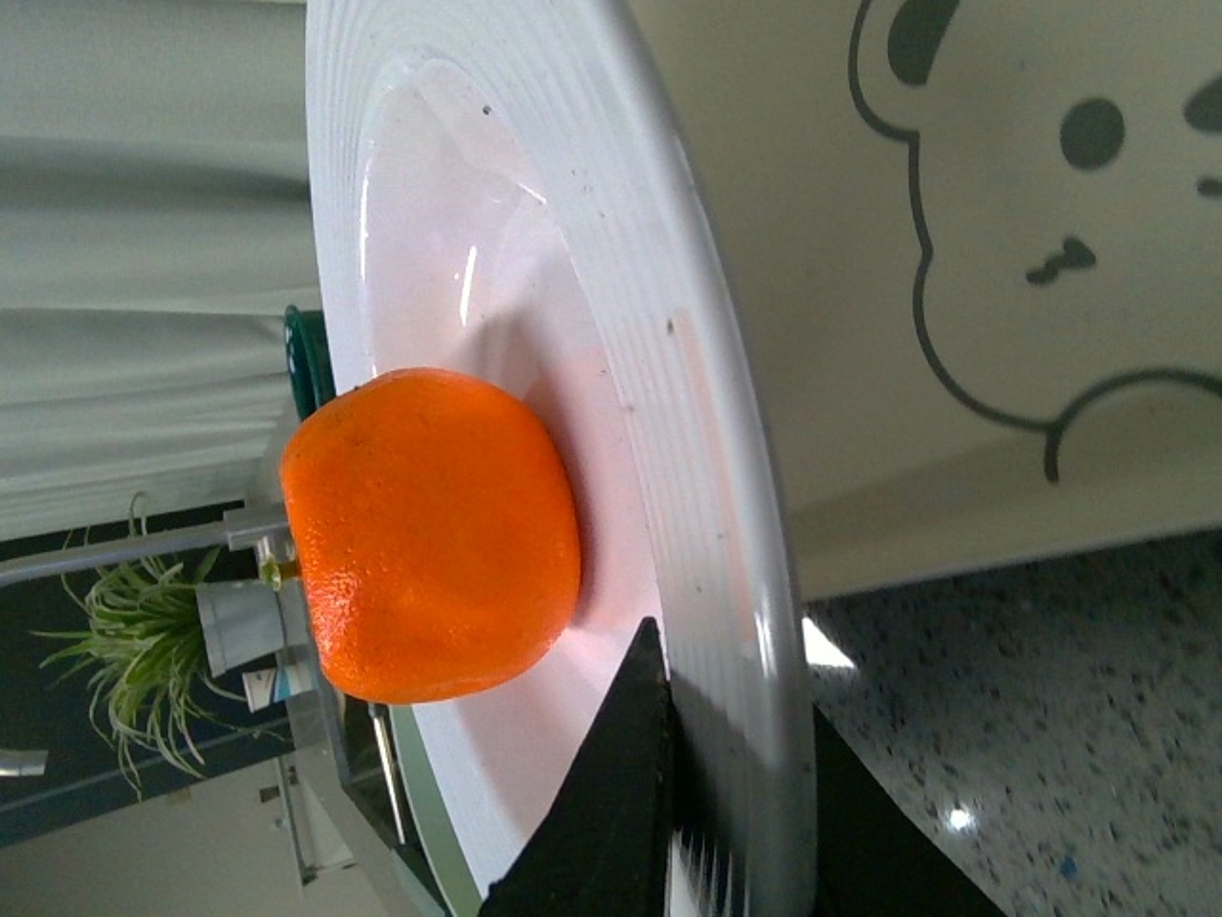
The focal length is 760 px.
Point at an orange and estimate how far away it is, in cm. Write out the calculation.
Location: (426, 486)
Edges: (401, 372), (470, 693)
Size in the image = sqrt((470 - 401)**2 + (693 - 372)**2) = 328 px
Actual size ~ 6.6 cm
Distance = focal length * actual size / size in the image = 760 * 6.6 / 328 = 15.3 cm
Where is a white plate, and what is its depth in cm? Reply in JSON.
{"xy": [510, 230], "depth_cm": 16.0}
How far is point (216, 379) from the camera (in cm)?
72.5
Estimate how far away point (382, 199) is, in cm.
17.4
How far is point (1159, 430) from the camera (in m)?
0.11
